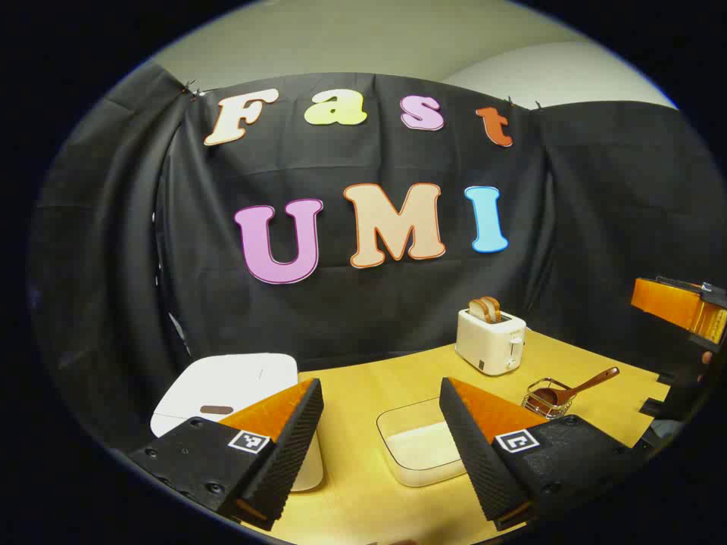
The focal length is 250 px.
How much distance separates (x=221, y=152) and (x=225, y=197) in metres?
0.202

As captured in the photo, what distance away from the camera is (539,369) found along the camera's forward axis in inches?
18.59

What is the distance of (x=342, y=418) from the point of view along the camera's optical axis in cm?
43.0

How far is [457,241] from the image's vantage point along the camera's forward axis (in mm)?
776

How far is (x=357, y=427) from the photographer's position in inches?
15.63

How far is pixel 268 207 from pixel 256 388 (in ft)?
1.948

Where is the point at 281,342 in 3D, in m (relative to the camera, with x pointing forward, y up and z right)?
(0.730, -0.257, -0.272)

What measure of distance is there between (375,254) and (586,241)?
2.565 feet

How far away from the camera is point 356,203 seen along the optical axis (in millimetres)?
700

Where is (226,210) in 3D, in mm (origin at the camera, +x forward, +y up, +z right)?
(674, 231, -450)

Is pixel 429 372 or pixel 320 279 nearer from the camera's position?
pixel 429 372

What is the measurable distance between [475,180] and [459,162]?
9.5 centimetres

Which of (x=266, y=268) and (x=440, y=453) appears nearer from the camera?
(x=440, y=453)

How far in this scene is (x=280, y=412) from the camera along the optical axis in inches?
3.92

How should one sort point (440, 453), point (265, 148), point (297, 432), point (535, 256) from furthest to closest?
point (535, 256), point (265, 148), point (440, 453), point (297, 432)

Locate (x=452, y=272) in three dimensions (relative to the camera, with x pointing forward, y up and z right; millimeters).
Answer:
(790, 2, 305)

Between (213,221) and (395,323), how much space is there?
71.7cm

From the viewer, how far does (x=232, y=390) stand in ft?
0.905

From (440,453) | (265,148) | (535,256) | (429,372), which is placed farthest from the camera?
(535,256)

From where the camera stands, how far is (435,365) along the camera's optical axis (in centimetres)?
63.2

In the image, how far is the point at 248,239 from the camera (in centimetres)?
69.3

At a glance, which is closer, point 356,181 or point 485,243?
point 356,181

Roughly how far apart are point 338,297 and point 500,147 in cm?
87.6
